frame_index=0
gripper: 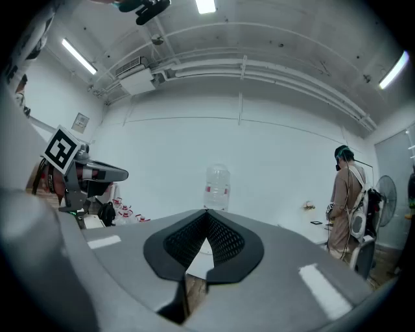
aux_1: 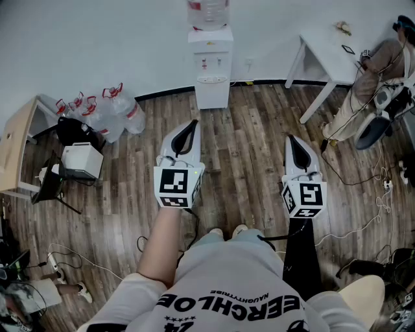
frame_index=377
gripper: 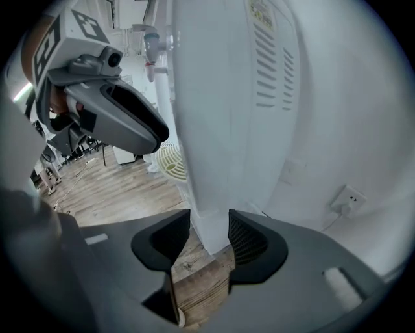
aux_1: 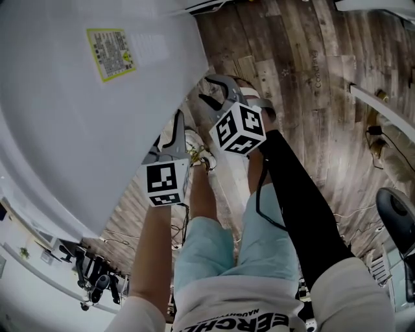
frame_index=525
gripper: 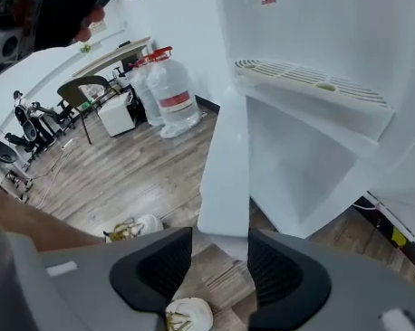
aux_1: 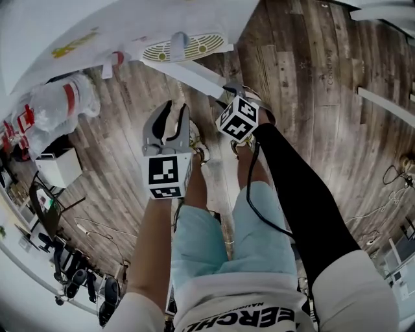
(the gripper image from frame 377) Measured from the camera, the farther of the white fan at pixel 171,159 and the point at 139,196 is the point at 139,196.
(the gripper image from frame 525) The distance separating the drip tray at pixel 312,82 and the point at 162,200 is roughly 0.62 meters.
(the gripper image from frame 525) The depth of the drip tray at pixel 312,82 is 0.10 meters.
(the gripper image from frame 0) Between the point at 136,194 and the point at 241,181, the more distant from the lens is the point at 136,194.
